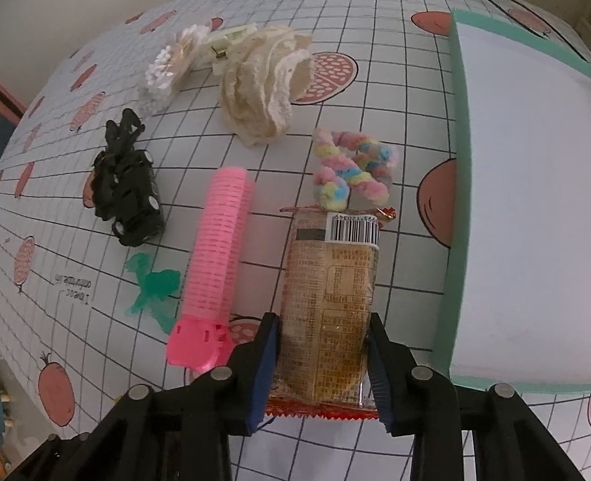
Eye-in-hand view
Can you see whether point x=98, y=304 or point x=284, y=29 is farther from the camera?
point x=98, y=304

In the actual world, point x=501, y=376 is how far from point x=238, y=28?
roughly 30.6 cm

Give me the depth of point x=238, y=28.
roughly 18.6 cm

Depth to point x=310, y=408, please.
roughly 10.3 cm

Find the real distance, not the image one, between point x=310, y=408 and point x=298, y=191.
roughly 11.7 cm

Find which of point x=501, y=376 and point x=298, y=191 lies farther from the camera.
point x=298, y=191

Estimate depth: point x=108, y=252.
roughly 18.8 cm

Measure the straight-line distance from point x=284, y=29 to point x=108, y=252.
roughly 20.5 cm

